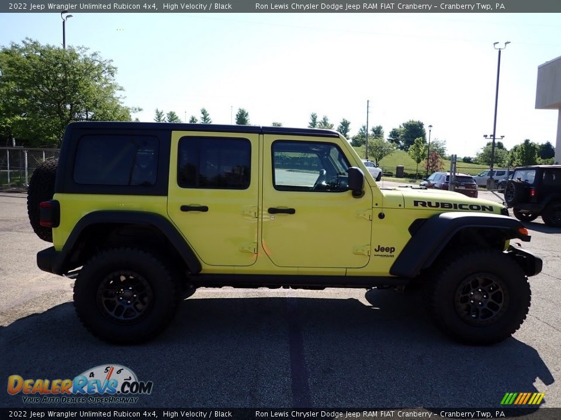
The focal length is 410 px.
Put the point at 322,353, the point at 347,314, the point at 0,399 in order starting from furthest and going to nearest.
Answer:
the point at 347,314 → the point at 322,353 → the point at 0,399

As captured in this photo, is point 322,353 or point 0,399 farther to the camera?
point 322,353

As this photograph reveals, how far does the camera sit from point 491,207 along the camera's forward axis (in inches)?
166

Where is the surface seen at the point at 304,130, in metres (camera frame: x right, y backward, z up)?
(0.24, -4.11, 0.80)

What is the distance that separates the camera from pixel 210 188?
4.00 meters

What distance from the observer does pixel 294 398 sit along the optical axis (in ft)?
9.92

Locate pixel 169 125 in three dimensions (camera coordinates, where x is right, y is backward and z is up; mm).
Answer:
(-1116, -4086, 846)

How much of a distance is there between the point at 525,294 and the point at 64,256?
442 cm

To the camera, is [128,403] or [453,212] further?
[453,212]

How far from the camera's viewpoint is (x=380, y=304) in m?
5.17

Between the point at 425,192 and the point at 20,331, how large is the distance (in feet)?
14.7

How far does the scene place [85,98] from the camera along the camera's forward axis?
19.2m

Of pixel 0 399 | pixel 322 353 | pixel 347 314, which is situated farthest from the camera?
pixel 347 314

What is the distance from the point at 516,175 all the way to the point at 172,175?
43.0 feet

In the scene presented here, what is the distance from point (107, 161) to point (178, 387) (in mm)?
2240

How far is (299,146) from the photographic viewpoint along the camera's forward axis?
410 cm

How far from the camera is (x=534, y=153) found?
57.8 metres

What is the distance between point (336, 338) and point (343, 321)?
509 mm

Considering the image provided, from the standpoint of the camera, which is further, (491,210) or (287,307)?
(287,307)

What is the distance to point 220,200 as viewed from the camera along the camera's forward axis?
3.96 metres

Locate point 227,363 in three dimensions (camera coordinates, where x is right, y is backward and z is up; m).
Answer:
(-0.46, -3.52, -1.33)

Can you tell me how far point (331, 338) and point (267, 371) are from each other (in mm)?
944

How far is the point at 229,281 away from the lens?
4.04 m
